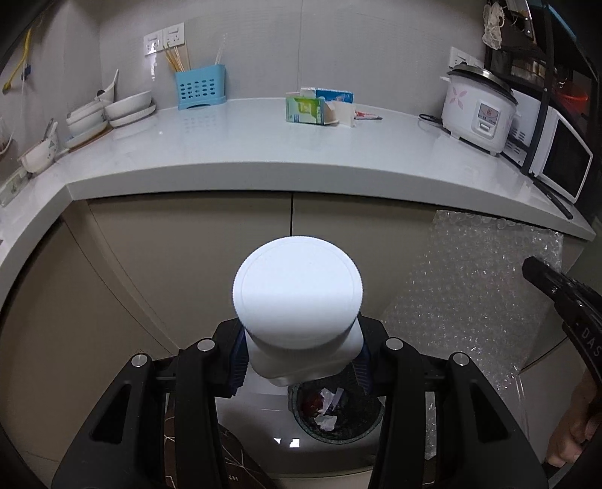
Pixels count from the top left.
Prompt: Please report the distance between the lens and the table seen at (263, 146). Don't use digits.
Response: Two hundred eighty-seven millimetres

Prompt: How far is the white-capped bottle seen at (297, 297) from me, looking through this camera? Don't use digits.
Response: Sixty-three millimetres

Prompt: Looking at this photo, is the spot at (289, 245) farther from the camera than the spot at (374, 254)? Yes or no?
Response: No

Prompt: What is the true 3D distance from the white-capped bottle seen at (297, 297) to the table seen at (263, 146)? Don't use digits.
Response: Two hundred seventy-three millimetres

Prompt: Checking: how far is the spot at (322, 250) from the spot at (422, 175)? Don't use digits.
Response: Two hundred fifty-six millimetres

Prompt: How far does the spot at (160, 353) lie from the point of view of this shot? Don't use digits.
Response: Six hundred thirty-five millimetres

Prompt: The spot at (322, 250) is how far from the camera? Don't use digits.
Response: Seventy-three millimetres

